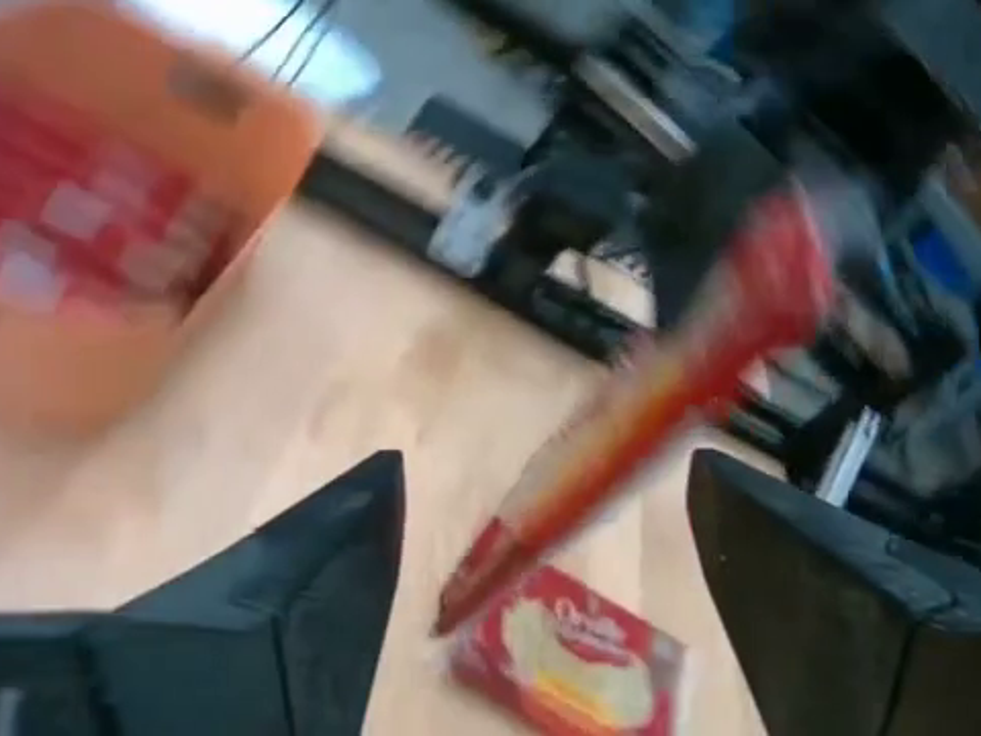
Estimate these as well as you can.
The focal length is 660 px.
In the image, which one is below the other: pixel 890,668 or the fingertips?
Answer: pixel 890,668
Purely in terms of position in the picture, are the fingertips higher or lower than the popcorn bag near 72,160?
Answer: lower
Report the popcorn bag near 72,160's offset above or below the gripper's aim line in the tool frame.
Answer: up by 4.3 cm
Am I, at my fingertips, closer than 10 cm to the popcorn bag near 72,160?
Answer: no
